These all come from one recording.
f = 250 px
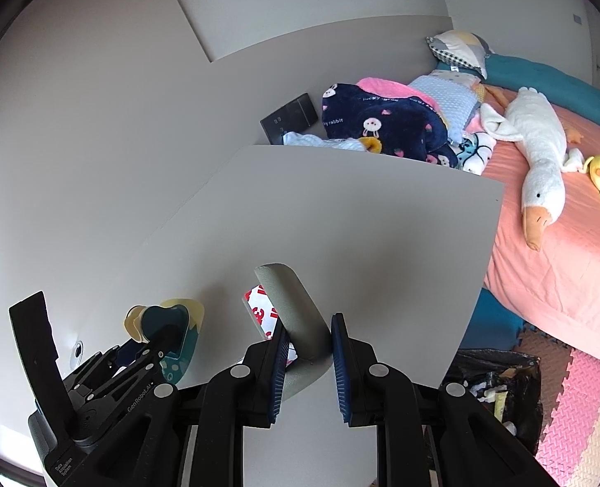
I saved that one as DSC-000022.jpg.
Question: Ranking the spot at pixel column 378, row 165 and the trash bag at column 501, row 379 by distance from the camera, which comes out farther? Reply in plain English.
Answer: Probably the trash bag at column 501, row 379.

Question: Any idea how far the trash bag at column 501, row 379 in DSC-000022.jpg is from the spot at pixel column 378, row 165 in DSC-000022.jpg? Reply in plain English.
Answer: approx 81.6 centimetres

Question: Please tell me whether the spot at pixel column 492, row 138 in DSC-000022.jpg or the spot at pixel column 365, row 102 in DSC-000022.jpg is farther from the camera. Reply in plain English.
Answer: The spot at pixel column 492, row 138 in DSC-000022.jpg.

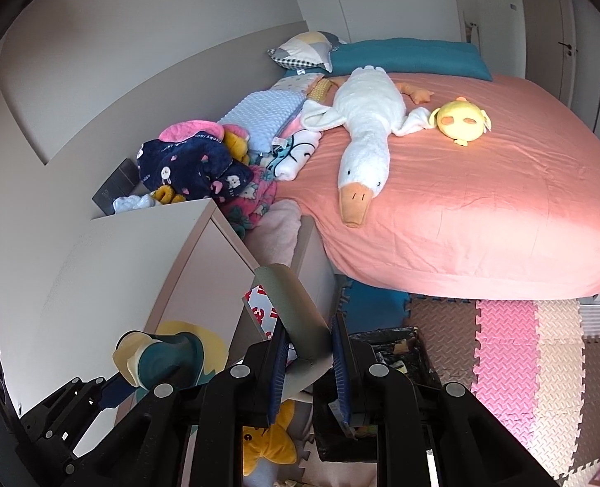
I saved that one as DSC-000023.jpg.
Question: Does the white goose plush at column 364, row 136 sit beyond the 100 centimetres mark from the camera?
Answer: No

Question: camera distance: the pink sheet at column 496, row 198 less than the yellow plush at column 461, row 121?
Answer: Yes

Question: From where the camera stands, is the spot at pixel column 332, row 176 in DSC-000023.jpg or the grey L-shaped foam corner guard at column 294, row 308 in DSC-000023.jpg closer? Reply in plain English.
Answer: The grey L-shaped foam corner guard at column 294, row 308 in DSC-000023.jpg is in front.

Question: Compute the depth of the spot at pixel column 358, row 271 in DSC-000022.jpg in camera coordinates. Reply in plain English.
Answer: The camera is 23.2 centimetres from the spot at pixel column 358, row 271 in DSC-000022.jpg.

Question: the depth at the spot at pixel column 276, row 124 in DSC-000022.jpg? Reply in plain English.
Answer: The camera is 55.7 centimetres from the spot at pixel column 276, row 124 in DSC-000022.jpg.

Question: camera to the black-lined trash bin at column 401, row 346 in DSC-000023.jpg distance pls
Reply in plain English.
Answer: The depth is 73.5 centimetres.

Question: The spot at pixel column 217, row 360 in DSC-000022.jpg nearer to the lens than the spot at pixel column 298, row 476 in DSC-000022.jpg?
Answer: No

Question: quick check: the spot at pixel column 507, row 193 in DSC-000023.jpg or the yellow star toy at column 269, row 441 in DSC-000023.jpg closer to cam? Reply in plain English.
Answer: The spot at pixel column 507, row 193 in DSC-000023.jpg is in front.

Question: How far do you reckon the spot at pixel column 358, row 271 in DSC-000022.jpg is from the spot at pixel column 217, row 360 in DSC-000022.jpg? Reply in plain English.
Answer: Roughly 16.2 centimetres in a straight line.

